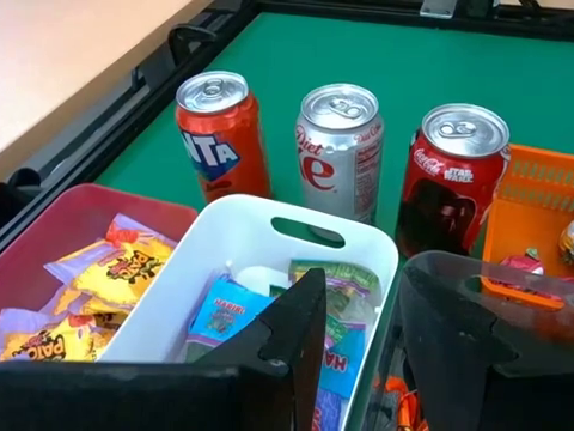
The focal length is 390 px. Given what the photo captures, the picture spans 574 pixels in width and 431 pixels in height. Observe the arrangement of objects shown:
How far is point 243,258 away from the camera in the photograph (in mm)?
314

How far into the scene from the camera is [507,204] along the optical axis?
0.348m

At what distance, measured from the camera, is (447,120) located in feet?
0.809

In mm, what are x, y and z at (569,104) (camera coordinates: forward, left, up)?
(439, -340, 133)

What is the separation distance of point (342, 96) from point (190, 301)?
0.180 meters

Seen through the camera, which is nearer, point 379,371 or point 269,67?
point 379,371

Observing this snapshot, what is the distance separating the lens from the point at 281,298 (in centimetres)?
8.4

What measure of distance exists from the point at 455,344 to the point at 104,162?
0.450 metres

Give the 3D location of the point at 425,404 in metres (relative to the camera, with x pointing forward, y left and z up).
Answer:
(0.084, -0.031, -0.042)

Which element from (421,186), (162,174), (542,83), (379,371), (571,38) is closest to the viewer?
(379,371)

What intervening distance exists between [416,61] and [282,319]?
0.544 metres

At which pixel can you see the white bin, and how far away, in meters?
(288, 234), 0.302 meters

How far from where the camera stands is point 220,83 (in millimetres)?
304

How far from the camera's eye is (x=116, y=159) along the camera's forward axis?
455 mm

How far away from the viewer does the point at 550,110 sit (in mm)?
434

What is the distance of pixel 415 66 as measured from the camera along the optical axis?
1.714 feet

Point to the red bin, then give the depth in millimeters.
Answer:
[49,240], 315 millimeters

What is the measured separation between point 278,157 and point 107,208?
0.590 feet
